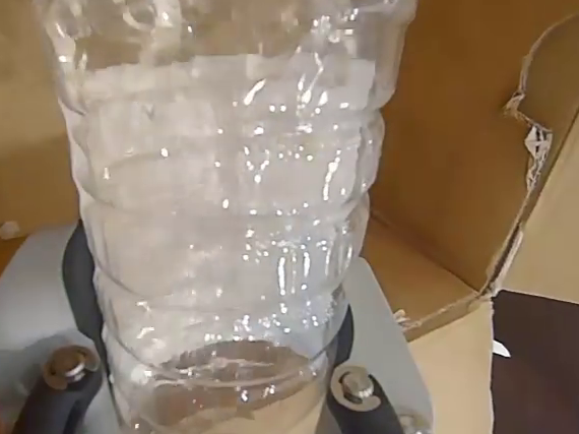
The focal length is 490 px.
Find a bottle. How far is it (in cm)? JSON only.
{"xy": [224, 2], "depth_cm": 7.5}
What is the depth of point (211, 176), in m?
0.085
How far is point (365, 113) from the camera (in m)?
0.087
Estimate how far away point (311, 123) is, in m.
0.083
